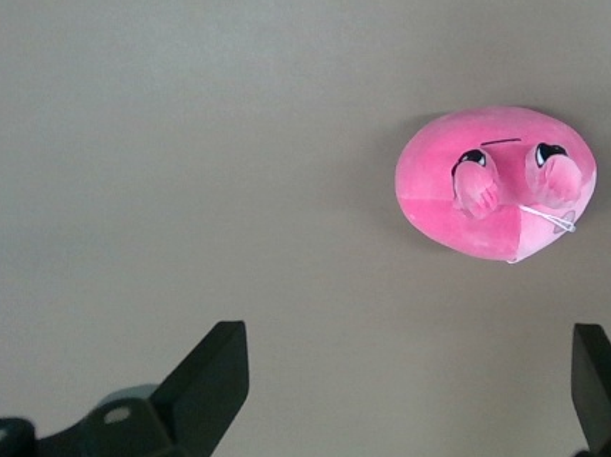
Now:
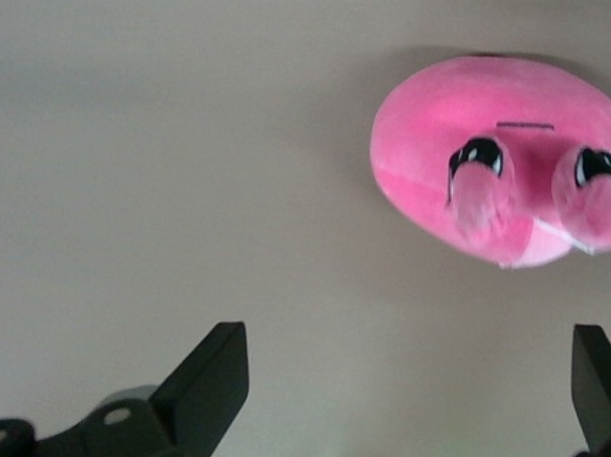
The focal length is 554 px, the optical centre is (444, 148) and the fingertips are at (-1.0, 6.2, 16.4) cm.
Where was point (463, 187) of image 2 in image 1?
[461, 178]
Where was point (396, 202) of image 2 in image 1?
[420, 224]
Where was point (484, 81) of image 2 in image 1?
[468, 120]
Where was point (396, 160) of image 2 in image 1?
[415, 188]
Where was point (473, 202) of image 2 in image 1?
[469, 184]
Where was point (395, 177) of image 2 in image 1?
[416, 201]
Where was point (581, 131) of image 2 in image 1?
[540, 139]
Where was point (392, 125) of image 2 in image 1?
[409, 165]
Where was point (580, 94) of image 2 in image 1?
[538, 118]
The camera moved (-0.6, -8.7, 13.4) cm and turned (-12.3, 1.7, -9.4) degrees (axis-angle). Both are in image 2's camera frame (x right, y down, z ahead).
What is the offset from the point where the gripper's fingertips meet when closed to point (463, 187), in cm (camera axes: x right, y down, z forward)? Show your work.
Match in image 1: (461, 178)
Lens distortion: small
Corrected for the turn = (461, 178) rotated by (12.3, -1.7, 9.4) degrees = (449, 60)
Parallax in y = 60 - 187 = -127 px
Pixels from centre = 60 - 148 = -88 px
Depth = (focal length * move down - pixels from centre * move ahead) / parallax = (554 * (-8.7) - (-88) * 13.4) / (-127) = (-4819.8 - (-1179.2)) / (-127) = -3640.6 / (-127) = 28.7 cm
Right of the camera = (x - centre x) * depth / focal length = (463 - 444) * 28.7 / 554 = 1.0 cm
Down from the camera = (y - centre y) * depth / focal length = (187 - 148) * 28.7 / 554 = 2.0 cm
From the fingertips = (right, down, depth) - fingertips = (1.0, 2.0, 28.7) - (-1.0, 6.2, 16.4) = (2.0, -4.2, 12.3) cm
Between the fingers? no
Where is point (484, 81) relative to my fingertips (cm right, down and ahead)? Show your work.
Match in image 1: (468, 120)
Lens distortion: small
Corrected for the turn = (468, 120) rotated by (12.3, -1.7, 9.4) degrees = (466, 1)
Parallax in y = 1 - 81 = -80 px
Pixels from centre = 1 - 148 = -147 px
Depth = (focal length * move down - pixels from centre * move ahead) / parallax = (554 * (-8.7) - (-147) * 13.4) / (-80) = (-4819.8 - (-1969.8)) / (-80) = -2850 / (-80) = 35.6 cm
Right of the camera = (x - centre x) * depth / focal length = (484 - 444) * 35.6 / 554 = 2.6 cm
Down from the camera = (y - centre y) * depth / focal length = (81 - 148) * 35.6 / 554 = -4.3 cm
From the fingertips = (right, down, depth) - fingertips = (2.6, -4.3, 35.6) - (-1.0, 6.2, 16.4) = (3.6, -10.5, 19.2) cm
Between the fingers? no
